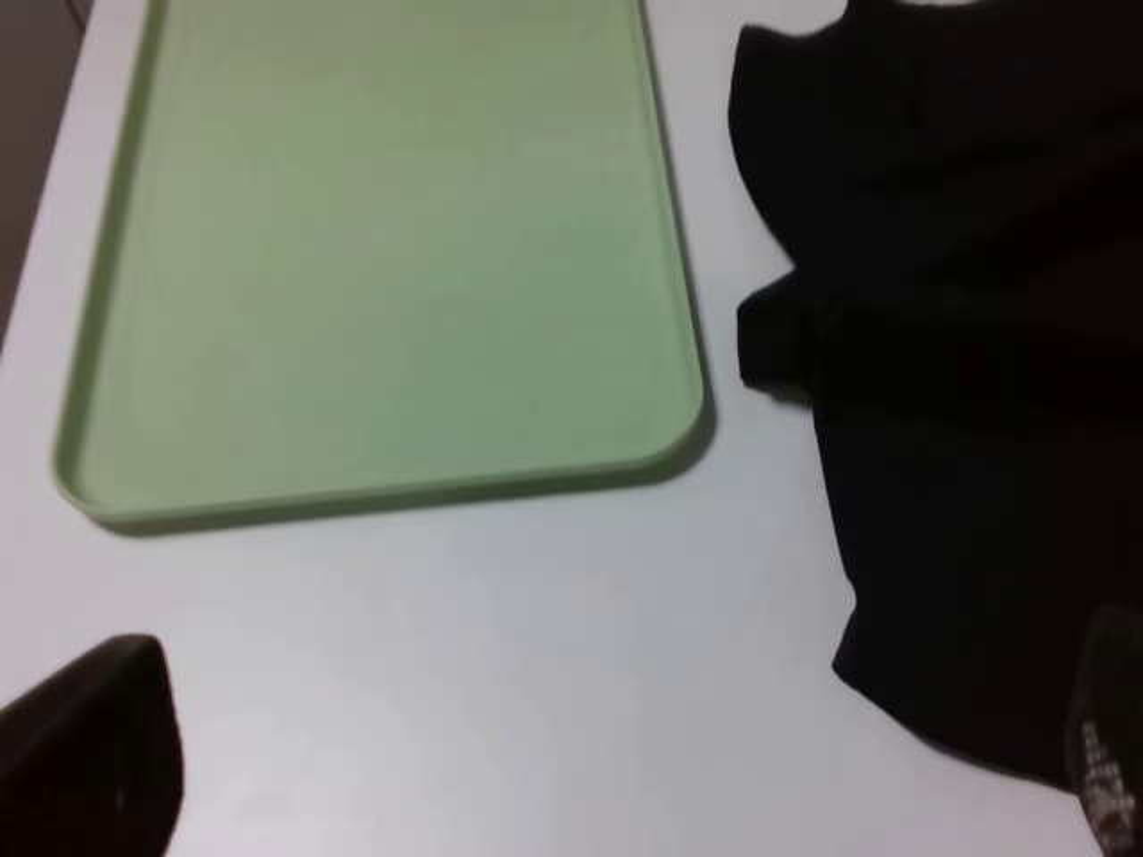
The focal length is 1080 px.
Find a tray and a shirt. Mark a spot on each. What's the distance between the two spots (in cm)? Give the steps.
Tray: pixel (377, 252), depth ≈ 50.8 cm
Shirt: pixel (965, 357), depth ≈ 41.5 cm
Difference in the image plane ≈ 24.6 cm
Depth difference = 50.8 - 41.5 = 9.3 cm
Straight-line distance = sqrt(difference in the image plane^2 + depth difference^2) = sqrt(24.6^2 + 9.3^2) = 26.3 cm
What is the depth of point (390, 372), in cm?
47.1
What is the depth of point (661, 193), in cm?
51.5
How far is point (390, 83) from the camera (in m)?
0.571
